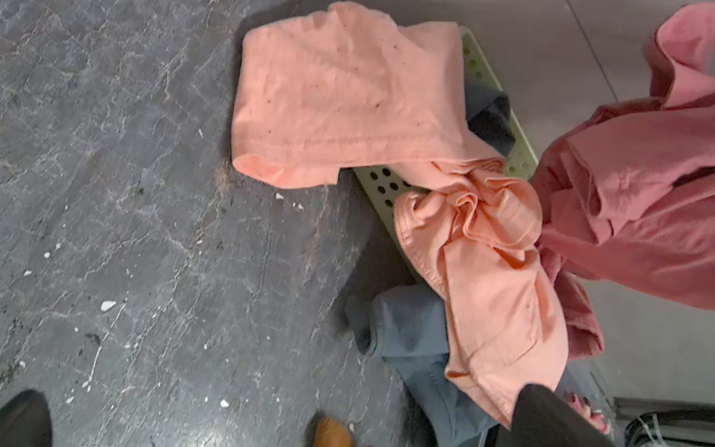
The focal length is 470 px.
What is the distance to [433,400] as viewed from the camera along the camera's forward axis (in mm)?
464

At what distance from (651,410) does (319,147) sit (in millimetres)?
672

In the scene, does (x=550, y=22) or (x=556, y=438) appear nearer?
(x=556, y=438)

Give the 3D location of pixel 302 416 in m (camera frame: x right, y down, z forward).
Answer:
(-0.046, 0.136, 0.387)

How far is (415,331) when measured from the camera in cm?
40.6

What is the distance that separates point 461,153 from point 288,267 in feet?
0.56

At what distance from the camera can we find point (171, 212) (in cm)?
32.4

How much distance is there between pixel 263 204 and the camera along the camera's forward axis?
1.274 ft

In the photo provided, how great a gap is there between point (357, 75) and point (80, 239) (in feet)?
0.81

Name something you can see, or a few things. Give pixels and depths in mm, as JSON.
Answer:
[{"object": "coral-red cotton t-shirt", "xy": [692, 216], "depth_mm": 367}, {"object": "slate blue-grey t-shirt", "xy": [413, 340], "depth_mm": 406}]

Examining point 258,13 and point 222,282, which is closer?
point 222,282

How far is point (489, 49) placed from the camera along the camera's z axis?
559 mm

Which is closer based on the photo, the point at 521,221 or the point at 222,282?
the point at 222,282

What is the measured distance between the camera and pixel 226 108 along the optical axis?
373 mm

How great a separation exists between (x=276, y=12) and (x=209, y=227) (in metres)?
0.21

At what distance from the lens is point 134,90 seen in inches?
12.36

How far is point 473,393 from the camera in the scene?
44.9cm

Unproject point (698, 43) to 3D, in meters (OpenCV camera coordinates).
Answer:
(0.247, -0.127, 0.378)
